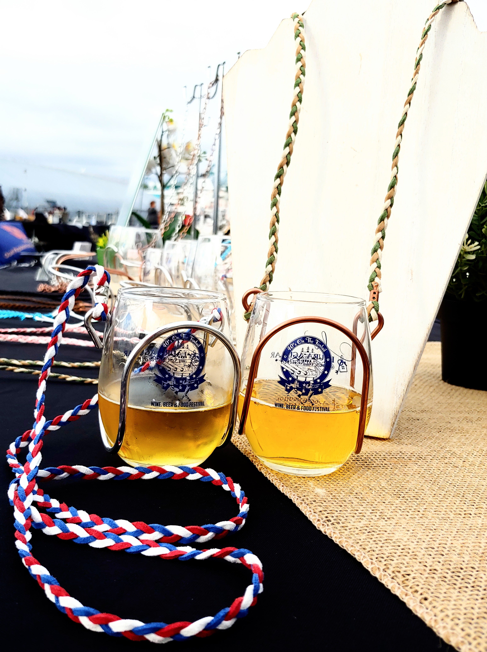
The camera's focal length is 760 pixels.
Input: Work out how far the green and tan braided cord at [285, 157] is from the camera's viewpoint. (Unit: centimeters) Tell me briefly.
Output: Looks like 53.5 centimeters.
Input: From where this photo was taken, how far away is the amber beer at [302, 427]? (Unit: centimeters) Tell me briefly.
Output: Estimated at 44.7 centimeters.
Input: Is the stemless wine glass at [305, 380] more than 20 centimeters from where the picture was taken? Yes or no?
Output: Yes
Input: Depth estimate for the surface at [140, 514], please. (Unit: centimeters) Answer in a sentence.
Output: The depth is 40.6 centimeters.
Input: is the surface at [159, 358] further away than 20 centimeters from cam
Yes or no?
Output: Yes
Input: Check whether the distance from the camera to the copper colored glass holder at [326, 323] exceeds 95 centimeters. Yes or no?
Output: No
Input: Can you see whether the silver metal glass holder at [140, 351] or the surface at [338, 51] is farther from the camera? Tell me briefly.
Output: Farther: the surface at [338, 51]
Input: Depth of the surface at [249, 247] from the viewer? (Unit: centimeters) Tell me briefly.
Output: Maybe 60.9 centimeters.
